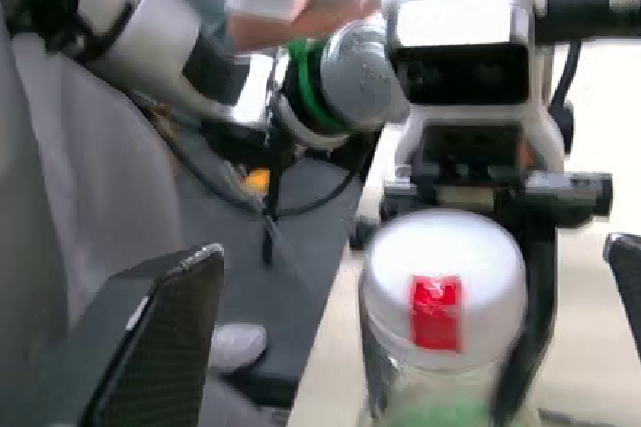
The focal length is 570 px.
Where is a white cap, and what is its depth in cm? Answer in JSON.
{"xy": [445, 269], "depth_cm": 12.8}
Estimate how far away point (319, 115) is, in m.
0.34
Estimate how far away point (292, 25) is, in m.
0.94
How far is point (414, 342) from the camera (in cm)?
12.7
